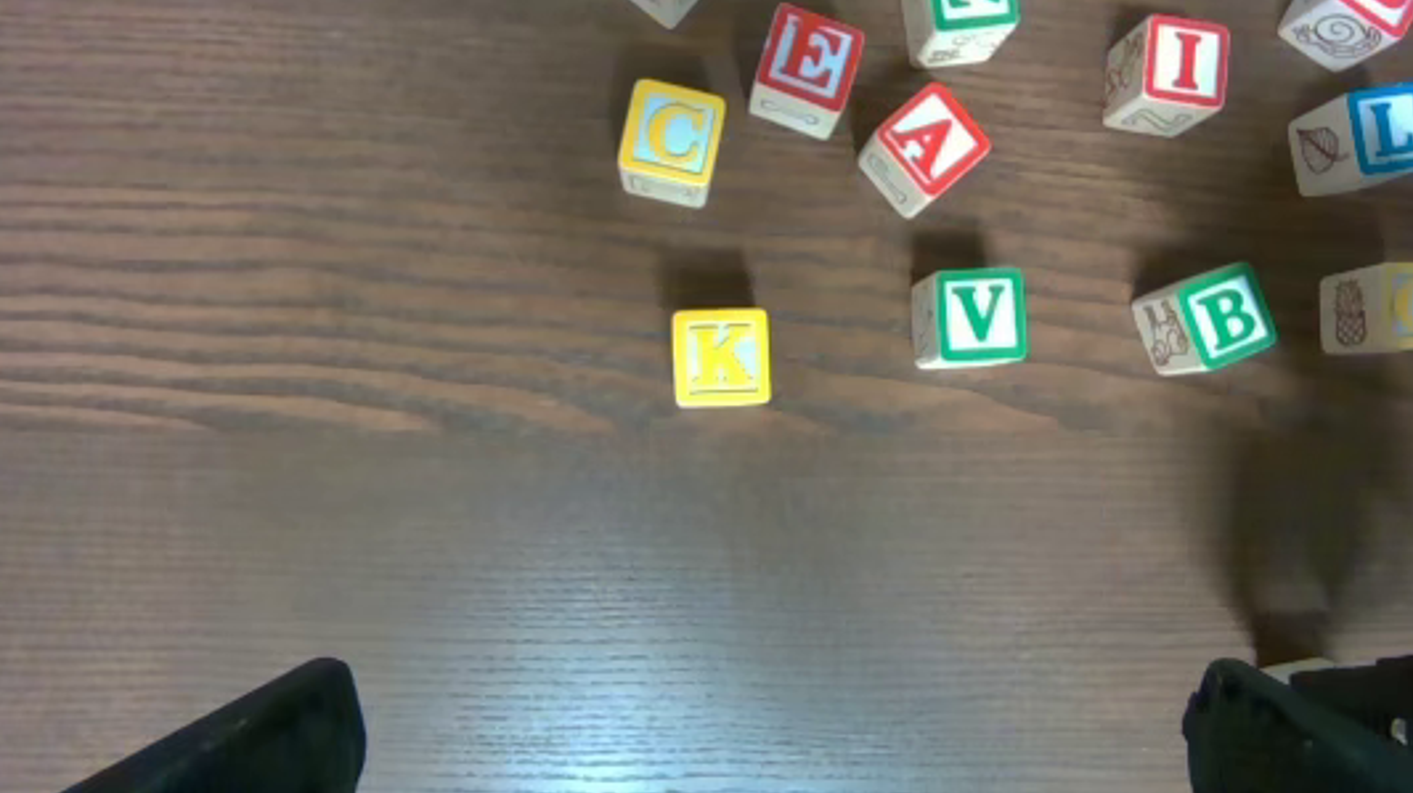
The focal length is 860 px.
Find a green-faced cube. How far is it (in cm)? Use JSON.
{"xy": [968, 301], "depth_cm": 28.3}
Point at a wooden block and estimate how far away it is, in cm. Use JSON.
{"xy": [1165, 78], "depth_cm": 29.2}
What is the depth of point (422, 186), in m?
0.295
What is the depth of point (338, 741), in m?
0.092
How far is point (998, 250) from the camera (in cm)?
31.6
